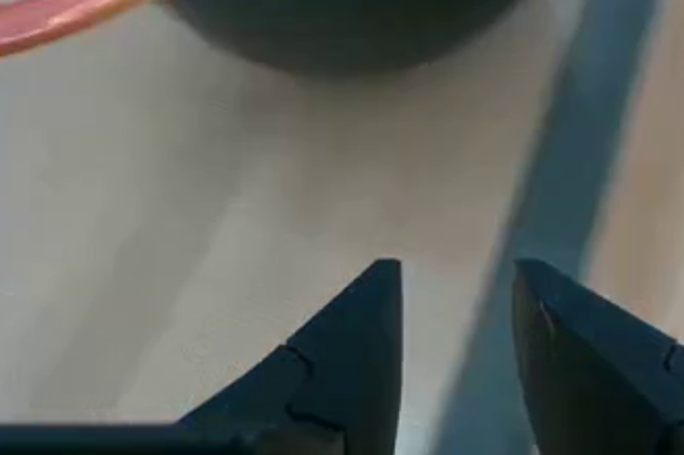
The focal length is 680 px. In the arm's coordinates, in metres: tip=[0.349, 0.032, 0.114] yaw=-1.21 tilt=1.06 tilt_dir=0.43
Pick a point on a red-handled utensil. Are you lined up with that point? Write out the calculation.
Red-handled utensil: at (42, 11)
Spot straight below the gripper: (474, 447)
Offset right in the picture ≈ -0.076 m
Offset up in the picture ≈ 0.049 m
Picture right, in the arm's axes = (cos(yaw), sin(yaw)) = (cos(-1.21), sin(-1.21)) = (0.353, -0.936)
Picture up, in the arm's axes = (-sin(yaw), cos(yaw)) = (0.936, 0.353)
Move = offset right * picture right + offset up * picture up = -0.076 * (0.353, -0.936) + 0.049 * (0.936, 0.353) = (0.019, 0.088) m
Target = tip + move = (0.349, 0.032) + (0.019, 0.088) = (0.368, 0.120) m
Distance to move = sqrt(0.019^2 + 0.088^2) = 0.090 m
Lined up (within 0.02 m)? 0.090 >= 0.02, so no
